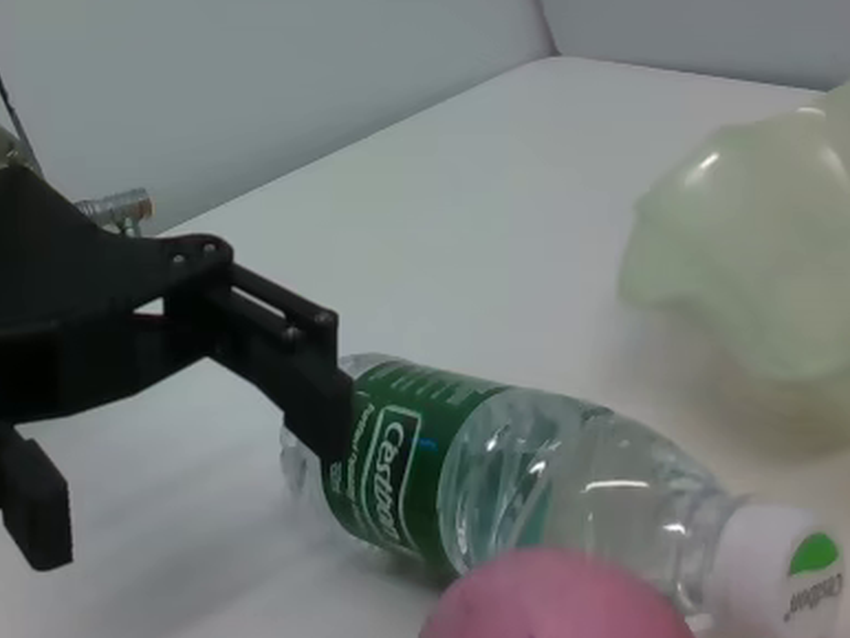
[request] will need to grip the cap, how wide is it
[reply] Around 0.030 m
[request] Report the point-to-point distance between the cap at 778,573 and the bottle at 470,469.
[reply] Around 0.087 m
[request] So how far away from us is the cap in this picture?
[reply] Around 0.310 m
